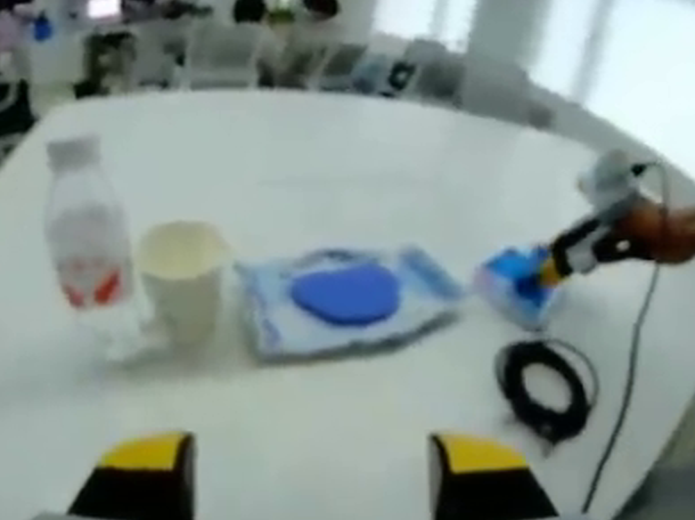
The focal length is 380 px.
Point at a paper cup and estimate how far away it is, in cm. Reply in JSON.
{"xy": [180, 260], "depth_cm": 25.4}
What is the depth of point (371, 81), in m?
2.578
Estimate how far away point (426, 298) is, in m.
0.364
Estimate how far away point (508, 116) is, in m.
1.471
